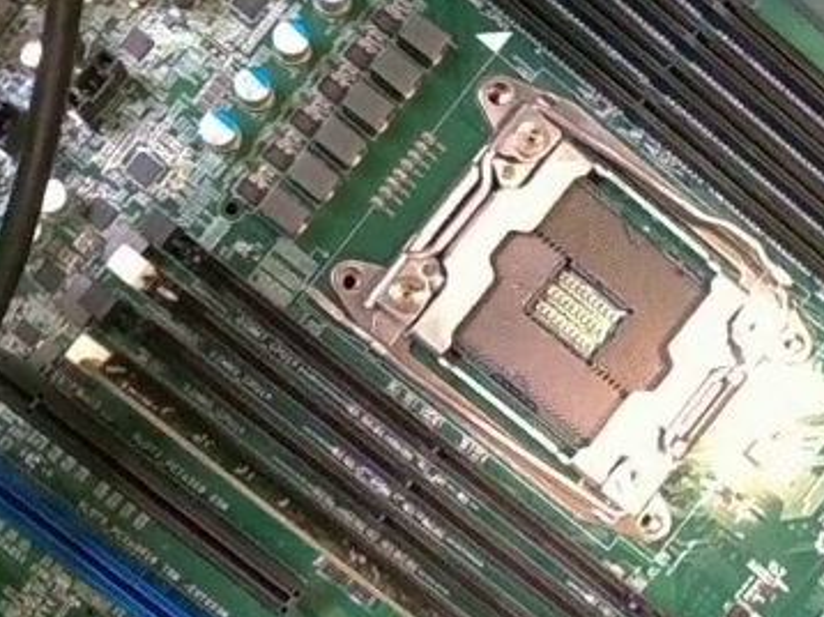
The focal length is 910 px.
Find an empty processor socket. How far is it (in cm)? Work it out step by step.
Location: (581, 309)
Edges: (441, 207), (716, 416)
Span in pixels = sqrt((716 - 441)**2 + (416 - 207)**2) = 345 px
Actual span ~ 8.3 cm
Distance from the camera = focal length * actual span / span in pixels = 910 * 8.3 / 345 = 21.9 cm
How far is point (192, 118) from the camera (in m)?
0.212
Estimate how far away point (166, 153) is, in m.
0.212
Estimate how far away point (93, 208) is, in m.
0.211
